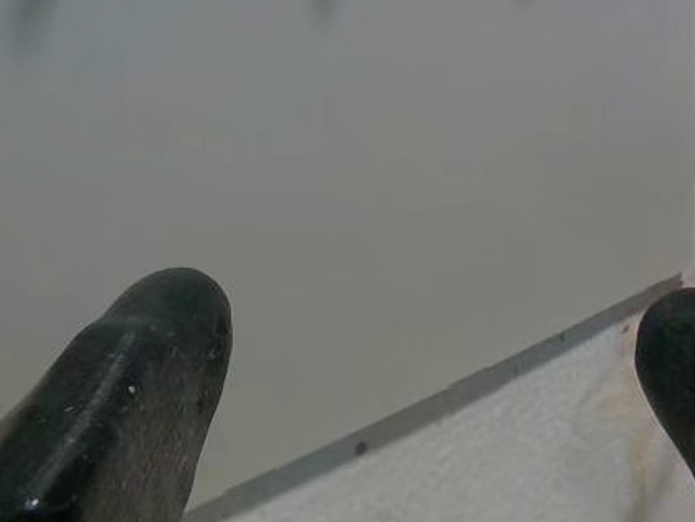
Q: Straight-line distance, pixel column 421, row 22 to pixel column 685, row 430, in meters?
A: My estimate is 0.121 meters.
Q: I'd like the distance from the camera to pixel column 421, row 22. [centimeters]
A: I'd say 17.1 centimeters.
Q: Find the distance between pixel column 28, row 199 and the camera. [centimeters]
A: Approximately 13.6 centimeters.
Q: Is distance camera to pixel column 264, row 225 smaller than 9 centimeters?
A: No.
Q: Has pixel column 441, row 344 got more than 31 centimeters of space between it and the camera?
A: No.
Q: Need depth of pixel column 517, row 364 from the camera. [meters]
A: Approximately 0.224 meters.
